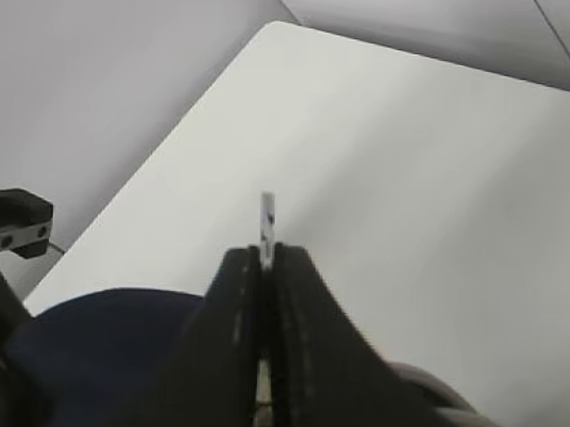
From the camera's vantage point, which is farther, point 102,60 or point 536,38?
point 102,60

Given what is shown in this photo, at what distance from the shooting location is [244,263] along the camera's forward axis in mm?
109

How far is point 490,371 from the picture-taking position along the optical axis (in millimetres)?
317

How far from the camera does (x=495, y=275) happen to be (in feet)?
1.15

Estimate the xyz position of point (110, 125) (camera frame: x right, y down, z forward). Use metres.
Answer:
(-0.195, -0.098, 0.737)

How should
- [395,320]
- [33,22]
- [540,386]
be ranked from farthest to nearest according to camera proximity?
[33,22]
[395,320]
[540,386]

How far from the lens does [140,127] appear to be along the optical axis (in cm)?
75.3

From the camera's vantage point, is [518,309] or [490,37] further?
[490,37]

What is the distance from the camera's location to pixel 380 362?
8.4 centimetres

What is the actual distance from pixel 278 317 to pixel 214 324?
0.039 feet

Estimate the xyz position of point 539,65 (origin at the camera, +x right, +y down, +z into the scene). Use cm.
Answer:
(17.8, -10.3, 46.5)

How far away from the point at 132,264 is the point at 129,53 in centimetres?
23.6

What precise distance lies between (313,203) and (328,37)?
0.718 ft

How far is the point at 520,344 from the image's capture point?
31.6 centimetres

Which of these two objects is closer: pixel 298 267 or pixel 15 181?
pixel 298 267

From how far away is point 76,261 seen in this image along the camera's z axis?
73.7cm

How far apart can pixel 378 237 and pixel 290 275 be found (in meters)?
0.33

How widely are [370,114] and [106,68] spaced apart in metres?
0.34

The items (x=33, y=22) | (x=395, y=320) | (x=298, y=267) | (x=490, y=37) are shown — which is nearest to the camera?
(x=298, y=267)

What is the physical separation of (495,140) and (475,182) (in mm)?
32

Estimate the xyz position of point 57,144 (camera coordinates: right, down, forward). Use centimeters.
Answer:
(-24.7, -7.5, 71.9)

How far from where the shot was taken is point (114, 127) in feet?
2.43

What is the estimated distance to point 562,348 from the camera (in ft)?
0.99
